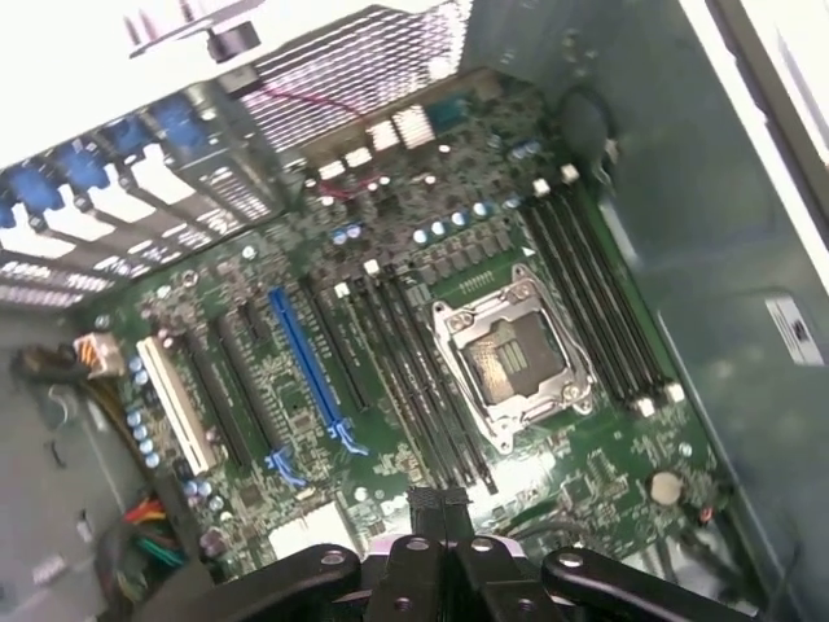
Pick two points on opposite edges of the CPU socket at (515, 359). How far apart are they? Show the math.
True size ≈ 8.3 cm
Opposite edges: (484, 297), (545, 417)
Size in pixels = √((545 − 484)² + (417 − 297)²) = 135 px
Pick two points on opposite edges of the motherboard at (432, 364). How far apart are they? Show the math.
True size ≈ 30.8 cm
Opposite edges: (180, 484), (627, 272)
Size in pixels = √((627 − 180)² + (484 − 272)²) = 495 px
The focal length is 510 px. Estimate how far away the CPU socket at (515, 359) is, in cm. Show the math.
Distance from the camera = focal length × true size ÷ size in pixels = 510 × 8.3 ÷ 135 = 31.4 cm
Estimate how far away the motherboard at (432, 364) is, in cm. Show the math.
Distance from the camera = focal length × true size ÷ size in pixels = 510 × 30.8 ÷ 495 = 31.7 cm
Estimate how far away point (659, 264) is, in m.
0.291
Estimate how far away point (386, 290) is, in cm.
31.8
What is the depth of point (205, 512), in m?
0.311
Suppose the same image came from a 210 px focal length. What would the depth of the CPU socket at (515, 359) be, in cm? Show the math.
Distance from the camera = focal length × true size ÷ size in pixels = 210 × 8.3 ÷ 135 = 12.9 cm
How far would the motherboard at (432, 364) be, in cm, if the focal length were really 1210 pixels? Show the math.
Distance from the camera = focal length × true size ÷ size in pixels = 1210 × 30.8 ÷ 495 = 75.3 cm
